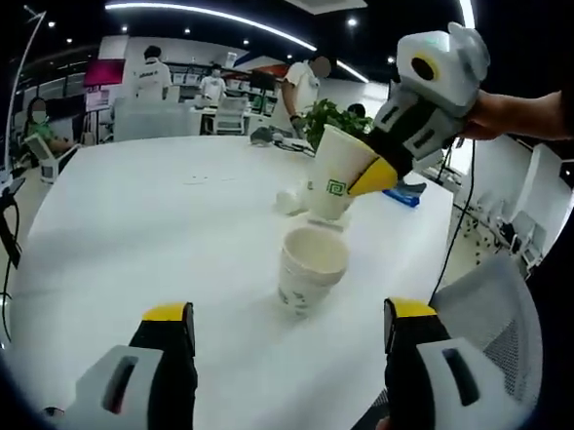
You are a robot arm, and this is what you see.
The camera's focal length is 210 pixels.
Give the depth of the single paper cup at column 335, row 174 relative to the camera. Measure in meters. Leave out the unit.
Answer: 0.185
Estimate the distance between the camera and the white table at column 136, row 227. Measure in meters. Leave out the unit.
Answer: 0.310
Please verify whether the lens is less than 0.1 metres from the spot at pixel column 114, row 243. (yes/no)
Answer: No.
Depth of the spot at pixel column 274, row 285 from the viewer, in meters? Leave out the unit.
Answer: 0.290
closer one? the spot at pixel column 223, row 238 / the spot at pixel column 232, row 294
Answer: spot at pixel column 232, row 294
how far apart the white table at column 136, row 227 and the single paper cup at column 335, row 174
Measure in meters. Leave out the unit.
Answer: 0.353
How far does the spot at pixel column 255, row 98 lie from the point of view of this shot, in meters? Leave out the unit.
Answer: 4.267
